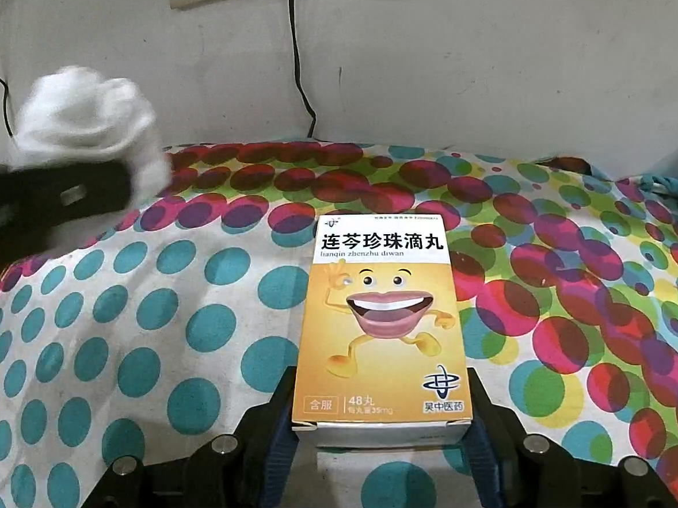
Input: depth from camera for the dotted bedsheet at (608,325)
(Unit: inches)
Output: approx. 5.6 in
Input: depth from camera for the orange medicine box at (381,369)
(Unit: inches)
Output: approx. 4.0 in
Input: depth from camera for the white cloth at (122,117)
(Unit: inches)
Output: approx. 3.3 in
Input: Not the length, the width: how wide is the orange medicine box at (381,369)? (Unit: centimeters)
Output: approx. 5.0 cm
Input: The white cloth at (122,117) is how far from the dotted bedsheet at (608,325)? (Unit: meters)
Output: approx. 0.216 m
